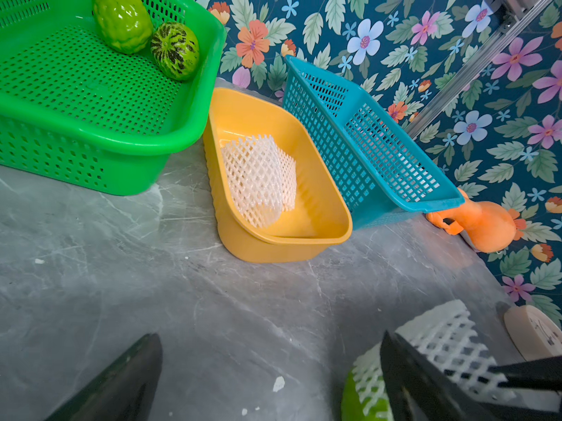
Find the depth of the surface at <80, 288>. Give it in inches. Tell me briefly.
It's 6.9 inches away.
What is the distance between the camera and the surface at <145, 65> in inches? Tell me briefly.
14.9 inches from the camera.
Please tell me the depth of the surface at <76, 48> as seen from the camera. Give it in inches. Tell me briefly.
Roughly 12.8 inches from the viewpoint.
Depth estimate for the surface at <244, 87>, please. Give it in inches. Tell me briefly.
Estimated at 22.0 inches.
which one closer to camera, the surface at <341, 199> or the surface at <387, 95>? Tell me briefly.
Closer: the surface at <341, 199>
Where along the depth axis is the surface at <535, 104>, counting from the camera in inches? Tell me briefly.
I'd estimate 23.2 inches.
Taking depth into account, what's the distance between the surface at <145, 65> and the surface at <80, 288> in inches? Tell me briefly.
13.8 inches or so.
